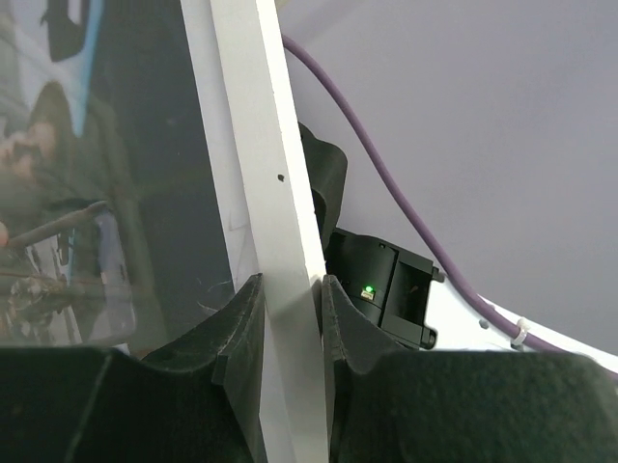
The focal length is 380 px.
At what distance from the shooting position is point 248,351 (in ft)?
0.322

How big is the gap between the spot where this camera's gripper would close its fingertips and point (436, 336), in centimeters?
11.5

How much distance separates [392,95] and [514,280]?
1.176ft

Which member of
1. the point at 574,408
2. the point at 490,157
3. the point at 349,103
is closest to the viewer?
the point at 574,408

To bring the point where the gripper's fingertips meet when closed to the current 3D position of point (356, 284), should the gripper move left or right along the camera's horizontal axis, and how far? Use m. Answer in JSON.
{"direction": "right", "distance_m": 0.033}

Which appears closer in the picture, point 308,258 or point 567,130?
point 308,258

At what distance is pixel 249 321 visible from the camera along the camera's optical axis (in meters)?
0.100

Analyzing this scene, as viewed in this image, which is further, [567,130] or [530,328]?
[567,130]

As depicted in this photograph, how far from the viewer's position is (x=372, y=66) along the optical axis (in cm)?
62.7

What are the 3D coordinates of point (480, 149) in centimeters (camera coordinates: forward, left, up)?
(57.2, -25.5, 13.3)

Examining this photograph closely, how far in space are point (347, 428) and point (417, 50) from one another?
62.6 centimetres

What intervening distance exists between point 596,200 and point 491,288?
0.202 m

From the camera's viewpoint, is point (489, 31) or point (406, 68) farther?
point (406, 68)

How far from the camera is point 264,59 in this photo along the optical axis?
0.134m

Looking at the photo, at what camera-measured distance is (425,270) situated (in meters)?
0.240

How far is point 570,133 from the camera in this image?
49.8cm

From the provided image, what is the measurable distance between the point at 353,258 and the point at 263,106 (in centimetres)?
12.7

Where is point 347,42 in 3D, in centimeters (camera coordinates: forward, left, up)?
(64.0, -5.9, 32.9)

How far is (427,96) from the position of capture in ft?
1.943

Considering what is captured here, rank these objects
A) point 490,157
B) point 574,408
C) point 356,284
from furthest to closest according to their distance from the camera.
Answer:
point 490,157, point 356,284, point 574,408

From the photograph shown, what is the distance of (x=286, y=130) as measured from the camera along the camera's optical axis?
134mm

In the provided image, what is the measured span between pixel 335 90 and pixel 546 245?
427mm

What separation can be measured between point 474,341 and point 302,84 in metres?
0.612

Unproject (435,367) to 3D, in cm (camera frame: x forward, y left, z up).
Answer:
(3.4, -1.1, -1.2)

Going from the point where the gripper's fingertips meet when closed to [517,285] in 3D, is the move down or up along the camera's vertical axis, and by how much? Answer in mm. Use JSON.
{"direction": "down", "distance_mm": 59}

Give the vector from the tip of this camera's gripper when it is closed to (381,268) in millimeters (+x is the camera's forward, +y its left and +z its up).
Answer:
(84, -50, -1)

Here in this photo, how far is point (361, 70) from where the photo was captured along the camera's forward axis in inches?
25.22
